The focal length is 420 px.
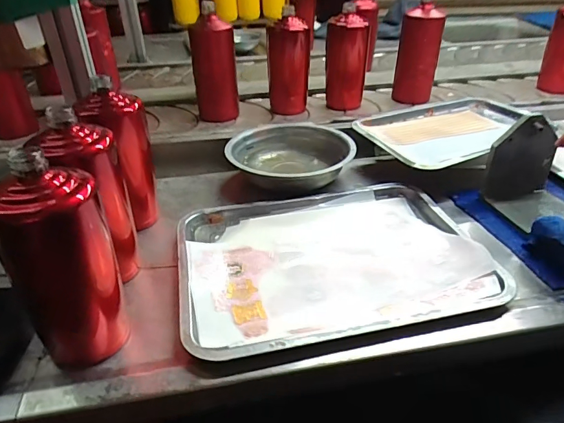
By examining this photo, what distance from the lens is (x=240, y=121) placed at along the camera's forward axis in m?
0.878

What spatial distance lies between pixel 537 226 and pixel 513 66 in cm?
81.3

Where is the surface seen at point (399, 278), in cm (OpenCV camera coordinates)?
(13.2, 7.5, 47.6)

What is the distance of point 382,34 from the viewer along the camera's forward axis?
1426mm

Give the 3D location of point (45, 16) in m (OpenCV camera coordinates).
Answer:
(-0.295, -0.243, 0.527)

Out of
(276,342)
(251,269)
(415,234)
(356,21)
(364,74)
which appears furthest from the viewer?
(364,74)

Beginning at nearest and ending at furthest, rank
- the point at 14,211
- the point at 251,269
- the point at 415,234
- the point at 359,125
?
1. the point at 14,211
2. the point at 251,269
3. the point at 415,234
4. the point at 359,125

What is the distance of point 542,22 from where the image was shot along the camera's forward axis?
1.831m

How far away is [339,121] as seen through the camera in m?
0.812

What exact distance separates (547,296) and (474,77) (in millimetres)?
774

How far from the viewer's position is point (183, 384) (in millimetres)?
363

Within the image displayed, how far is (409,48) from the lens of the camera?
0.858 metres

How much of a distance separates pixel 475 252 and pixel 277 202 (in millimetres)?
259

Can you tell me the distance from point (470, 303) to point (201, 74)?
2.159ft

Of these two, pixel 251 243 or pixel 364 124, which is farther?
pixel 364 124

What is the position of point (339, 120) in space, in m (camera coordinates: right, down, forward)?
(0.111, -0.175, 0.816)

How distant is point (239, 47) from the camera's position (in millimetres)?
1444

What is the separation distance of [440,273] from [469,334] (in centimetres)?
8.5

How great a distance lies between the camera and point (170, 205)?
2.162 feet

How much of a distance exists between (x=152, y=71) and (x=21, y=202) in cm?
99.6

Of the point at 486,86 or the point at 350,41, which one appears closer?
the point at 350,41

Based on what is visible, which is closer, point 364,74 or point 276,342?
point 276,342

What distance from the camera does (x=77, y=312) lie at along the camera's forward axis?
0.386 metres
